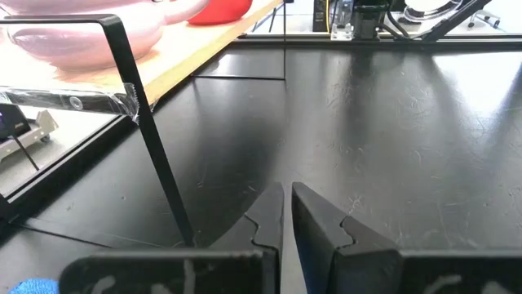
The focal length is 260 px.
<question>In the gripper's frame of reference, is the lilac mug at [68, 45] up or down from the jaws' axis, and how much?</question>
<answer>up by 2.4 in</answer>
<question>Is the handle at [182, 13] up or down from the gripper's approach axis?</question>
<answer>up</answer>
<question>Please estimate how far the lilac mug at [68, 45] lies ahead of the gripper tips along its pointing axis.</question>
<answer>about 1.8 in</answer>
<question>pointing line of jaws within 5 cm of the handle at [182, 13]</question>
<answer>no</answer>
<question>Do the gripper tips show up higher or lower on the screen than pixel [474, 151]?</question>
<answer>lower</answer>
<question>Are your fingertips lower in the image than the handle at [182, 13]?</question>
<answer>yes</answer>
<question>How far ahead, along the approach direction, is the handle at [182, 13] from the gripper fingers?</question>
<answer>about 4.5 in</answer>
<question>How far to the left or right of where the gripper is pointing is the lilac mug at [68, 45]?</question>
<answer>left by 4.3 in</answer>
